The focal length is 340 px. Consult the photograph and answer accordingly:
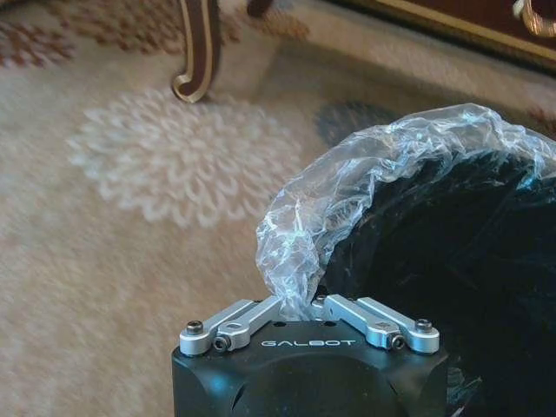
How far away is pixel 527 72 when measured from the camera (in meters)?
1.715

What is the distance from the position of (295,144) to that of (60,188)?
473mm

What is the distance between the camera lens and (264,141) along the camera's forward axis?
2.518 feet

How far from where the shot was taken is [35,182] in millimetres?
543

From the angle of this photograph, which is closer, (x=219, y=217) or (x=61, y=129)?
(x=219, y=217)

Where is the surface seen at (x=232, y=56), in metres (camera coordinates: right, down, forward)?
(-0.140, -0.471, 1.023)

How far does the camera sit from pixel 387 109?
1028 mm

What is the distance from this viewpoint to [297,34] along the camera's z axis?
128.7 cm

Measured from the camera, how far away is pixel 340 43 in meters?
1.332

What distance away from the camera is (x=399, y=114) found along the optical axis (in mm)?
1029

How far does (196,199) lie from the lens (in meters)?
0.601

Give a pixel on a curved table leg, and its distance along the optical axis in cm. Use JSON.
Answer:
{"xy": [198, 52], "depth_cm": 71.7}

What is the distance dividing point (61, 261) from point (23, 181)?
6.92 inches

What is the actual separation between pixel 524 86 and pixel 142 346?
73.26 inches

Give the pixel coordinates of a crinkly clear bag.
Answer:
[348,200]

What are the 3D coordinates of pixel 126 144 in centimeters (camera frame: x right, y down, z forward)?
(-29.2, -13.1, 65.3)

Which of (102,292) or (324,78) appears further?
(324,78)

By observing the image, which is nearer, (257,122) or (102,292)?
(102,292)

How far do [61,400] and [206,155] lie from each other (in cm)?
45.9
